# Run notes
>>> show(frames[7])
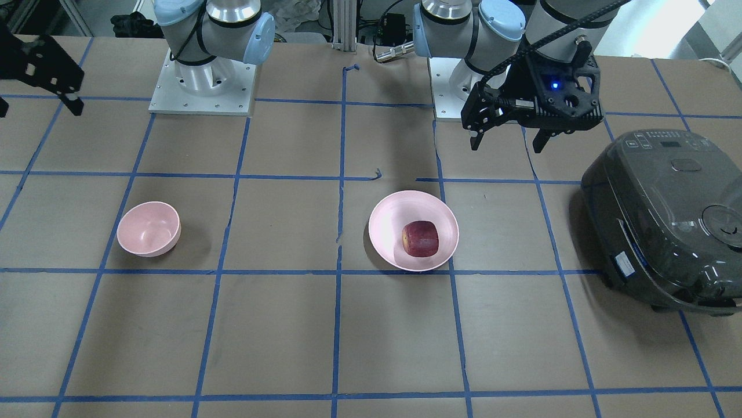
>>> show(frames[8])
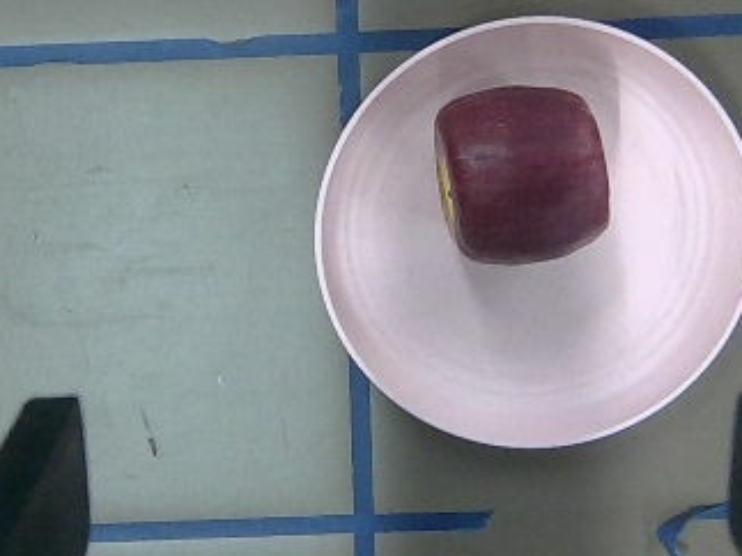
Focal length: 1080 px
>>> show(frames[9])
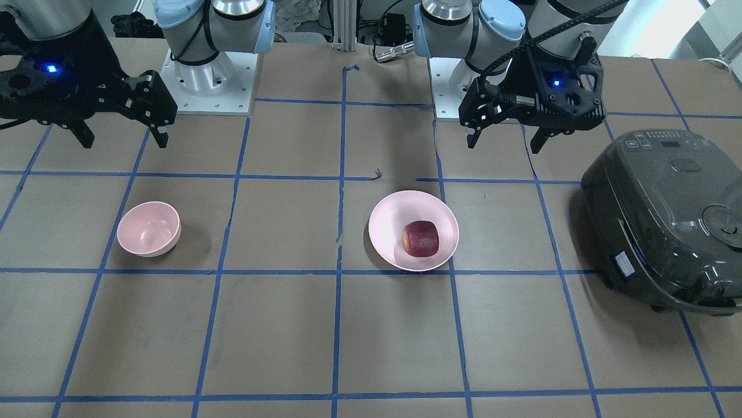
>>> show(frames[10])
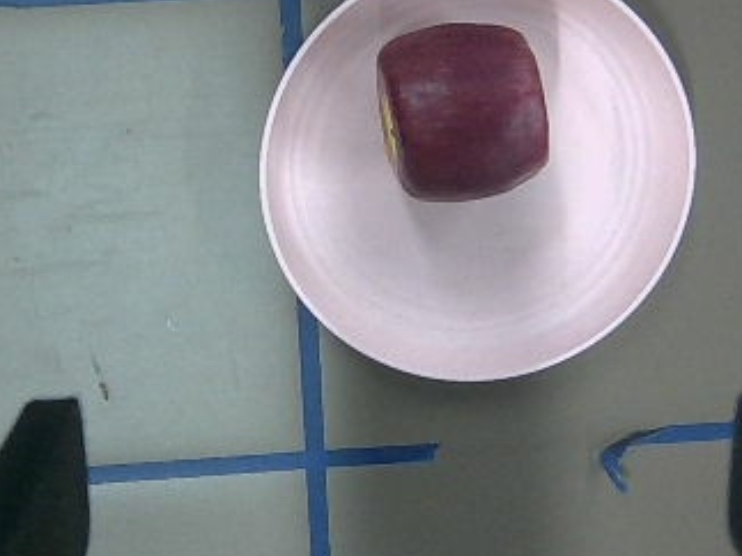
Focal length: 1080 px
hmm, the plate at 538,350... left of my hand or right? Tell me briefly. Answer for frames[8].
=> From what I can see, right.
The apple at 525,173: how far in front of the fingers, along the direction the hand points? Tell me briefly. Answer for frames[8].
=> 248 mm ahead.
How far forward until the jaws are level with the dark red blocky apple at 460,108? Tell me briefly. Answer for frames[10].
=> 273 mm from the fingertips.
